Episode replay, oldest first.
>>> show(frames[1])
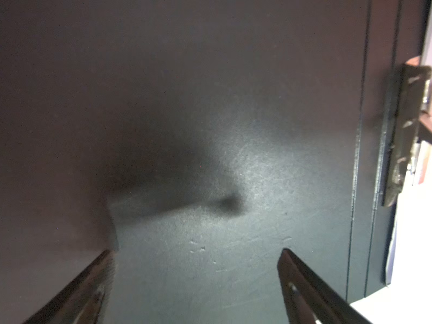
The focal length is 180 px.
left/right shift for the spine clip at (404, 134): 0.136 meters right
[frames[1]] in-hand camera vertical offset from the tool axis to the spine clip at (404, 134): 0.049 meters up
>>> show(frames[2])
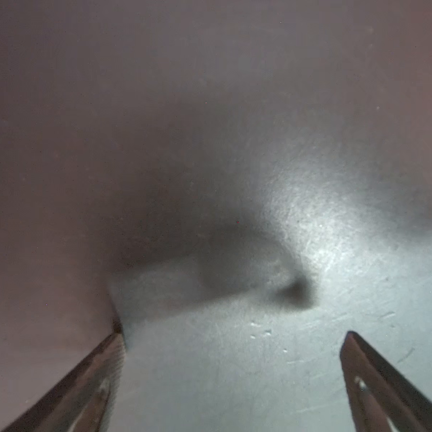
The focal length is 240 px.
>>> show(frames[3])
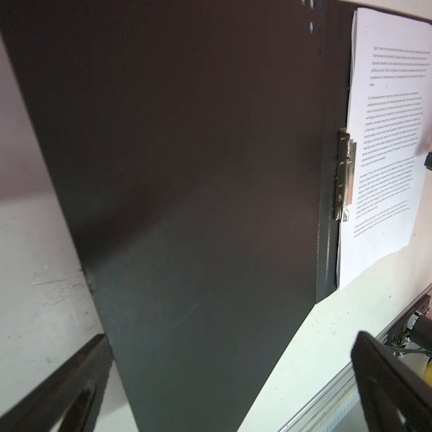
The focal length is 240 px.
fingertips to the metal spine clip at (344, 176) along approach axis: 0.193 meters
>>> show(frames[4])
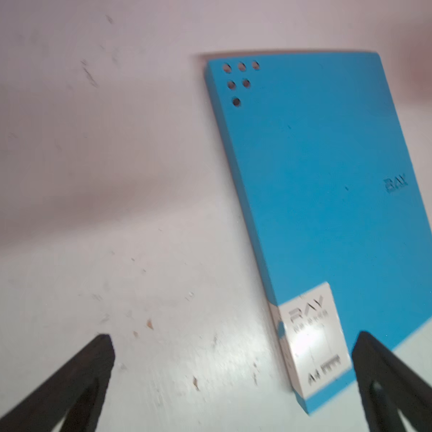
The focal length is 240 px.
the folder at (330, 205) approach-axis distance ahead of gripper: 0.162 meters
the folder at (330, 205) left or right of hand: right
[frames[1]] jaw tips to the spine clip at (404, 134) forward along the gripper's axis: 0.047 meters
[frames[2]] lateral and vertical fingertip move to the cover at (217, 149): 0.003 meters left, then 0.070 meters up
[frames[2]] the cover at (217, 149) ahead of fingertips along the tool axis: 0.017 meters
